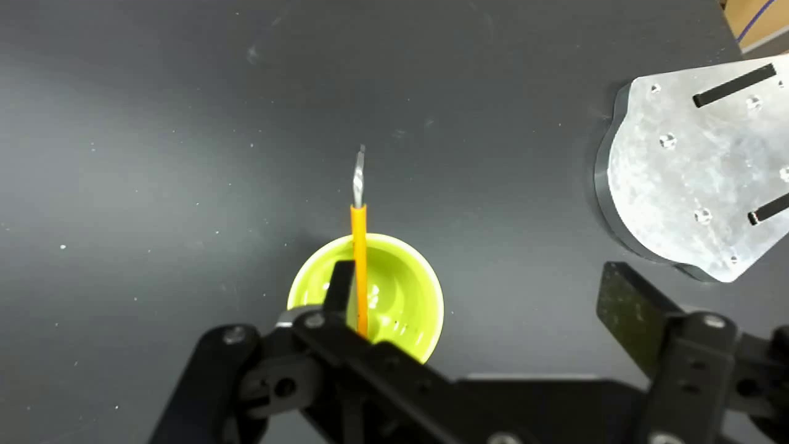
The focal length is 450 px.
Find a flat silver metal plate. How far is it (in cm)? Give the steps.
Location: (697, 166)
Edges: (691, 68), (691, 276)
Size in the image = 276 - 68 = 208 px
Actual size: about 18.3 cm
Depth = focal length * actual size / size in the image = 450 * 18.3 / 208 = 39.6 cm
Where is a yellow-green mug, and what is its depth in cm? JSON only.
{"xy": [406, 296], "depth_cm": 32.5}
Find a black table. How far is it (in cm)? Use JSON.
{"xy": [185, 155], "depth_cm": 33.4}
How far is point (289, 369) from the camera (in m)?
0.112
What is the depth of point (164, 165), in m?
0.330
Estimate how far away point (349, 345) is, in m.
0.102
